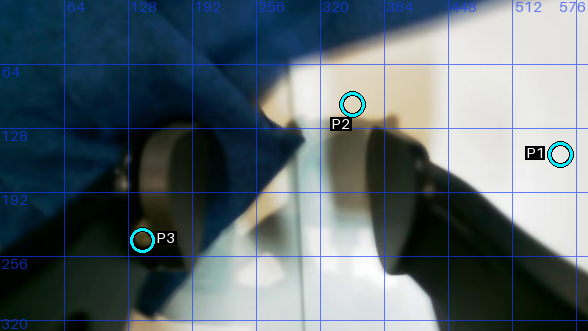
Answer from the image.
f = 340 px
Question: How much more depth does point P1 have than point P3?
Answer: 3 centimetres

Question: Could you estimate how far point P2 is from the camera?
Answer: 11 centimetres

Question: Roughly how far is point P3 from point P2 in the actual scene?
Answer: 7 centimetres

